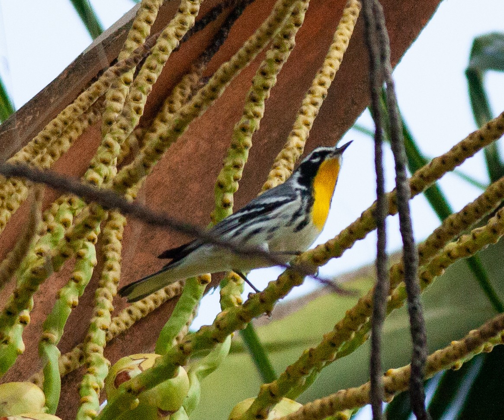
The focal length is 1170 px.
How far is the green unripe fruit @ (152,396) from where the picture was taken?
51.4 cm
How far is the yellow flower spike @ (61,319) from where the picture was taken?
55.5 cm
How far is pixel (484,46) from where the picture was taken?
79.4 cm
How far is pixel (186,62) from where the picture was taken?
71.9 cm
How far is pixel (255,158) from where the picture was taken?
76.7 cm
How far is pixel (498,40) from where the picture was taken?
80.4 cm
